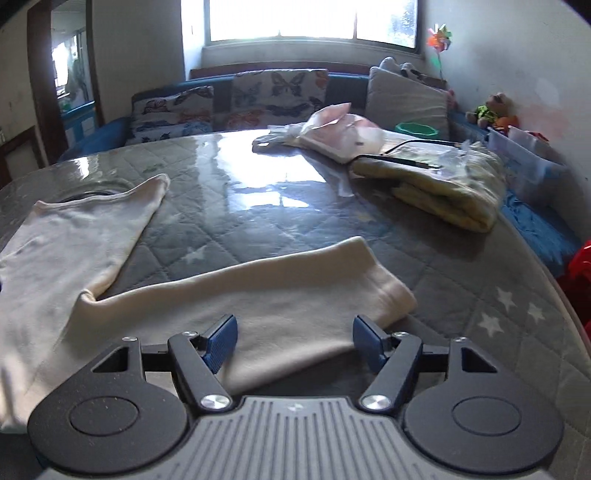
depth at the point at (252,194):
306 millimeters
distance camera to the point at (439,97):
1482 millimeters
camera range to the point at (82,349):
140 millimeters
camera depth of the point at (449,388):
53 millimeters
